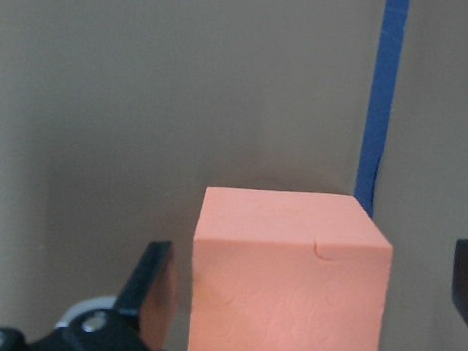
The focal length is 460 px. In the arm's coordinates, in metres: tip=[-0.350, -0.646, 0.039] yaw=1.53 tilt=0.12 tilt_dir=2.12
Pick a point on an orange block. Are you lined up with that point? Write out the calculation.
Orange block: at (292, 265)
Going straight down, the gripper lands at: (312, 253)
Error right in the picture ≈ -0.009 m
Error up in the picture ≈ 0.003 m
Picture right, in the arm's axes = (cos(yaw), sin(yaw)) = (cos(1.53), sin(1.53)) = (0.041, 0.999)
Picture up, in the arm's axes = (-sin(yaw), cos(yaw)) = (-0.999, 0.041)
Move = error right × picture right + error up × picture up = -0.009 × (0.041, 0.999) + 0.003 × (-0.999, 0.041) = (-0.003, -0.009) m
Goal = tip + move = (-0.350, -0.646) + (-0.003, -0.009) = (-0.353, -0.655) m
Length of the move = √((-0.003)² + (-0.009)²) = 0.009 m
Lined up (within 0.02 m)? 0.009 < 0.02, so yes
